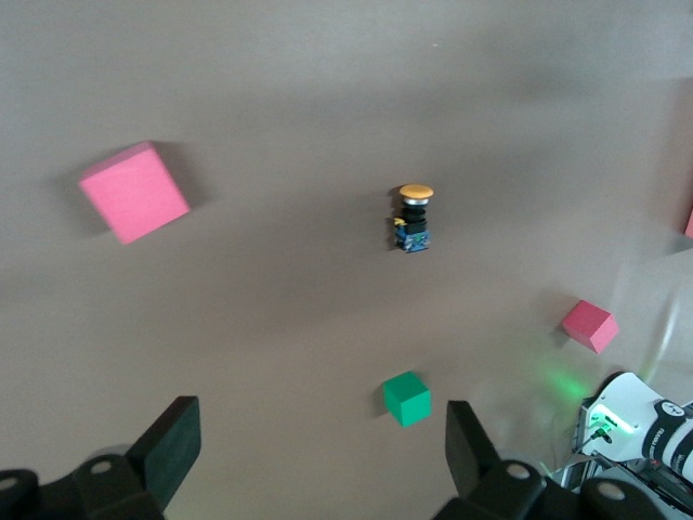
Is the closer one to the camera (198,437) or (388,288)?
(198,437)

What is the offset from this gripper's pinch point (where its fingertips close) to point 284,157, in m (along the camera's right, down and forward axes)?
(-0.058, -0.174, 0.273)

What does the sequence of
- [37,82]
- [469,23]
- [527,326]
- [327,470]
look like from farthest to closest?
[527,326]
[327,470]
[469,23]
[37,82]

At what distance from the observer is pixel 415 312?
599mm

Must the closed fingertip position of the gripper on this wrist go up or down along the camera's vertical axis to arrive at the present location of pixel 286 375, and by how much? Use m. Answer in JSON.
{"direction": "down", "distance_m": 0.080}

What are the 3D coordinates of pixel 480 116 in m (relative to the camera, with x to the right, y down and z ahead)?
(0.164, -0.187, 0.527)

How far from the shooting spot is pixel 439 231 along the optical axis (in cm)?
56.5

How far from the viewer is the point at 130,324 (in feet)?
1.409

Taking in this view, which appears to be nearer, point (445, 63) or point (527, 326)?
point (445, 63)

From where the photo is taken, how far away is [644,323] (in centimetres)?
91.4

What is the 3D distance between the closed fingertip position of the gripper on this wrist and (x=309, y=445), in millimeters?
482

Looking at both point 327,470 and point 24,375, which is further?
point 327,470

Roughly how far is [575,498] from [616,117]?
0.704 m

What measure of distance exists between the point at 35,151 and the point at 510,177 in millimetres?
545

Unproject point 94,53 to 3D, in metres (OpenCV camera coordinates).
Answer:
(-0.208, -0.172, 0.339)

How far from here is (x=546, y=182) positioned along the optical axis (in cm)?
62.2

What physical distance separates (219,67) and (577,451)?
1087 millimetres

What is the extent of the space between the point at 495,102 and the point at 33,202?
20.16 inches

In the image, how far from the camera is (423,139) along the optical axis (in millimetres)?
504

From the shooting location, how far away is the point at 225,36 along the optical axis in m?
0.375

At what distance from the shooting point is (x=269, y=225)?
458 millimetres

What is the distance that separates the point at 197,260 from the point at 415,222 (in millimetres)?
253

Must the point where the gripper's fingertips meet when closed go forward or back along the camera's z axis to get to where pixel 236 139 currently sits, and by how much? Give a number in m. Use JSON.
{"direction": "forward", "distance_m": 0.247}

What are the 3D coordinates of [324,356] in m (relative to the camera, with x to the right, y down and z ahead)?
(-0.034, 0.122, 0.556)

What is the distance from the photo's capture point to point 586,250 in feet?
2.381

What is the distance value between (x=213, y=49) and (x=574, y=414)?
973 millimetres

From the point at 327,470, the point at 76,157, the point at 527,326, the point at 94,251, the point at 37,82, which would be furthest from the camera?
the point at 527,326
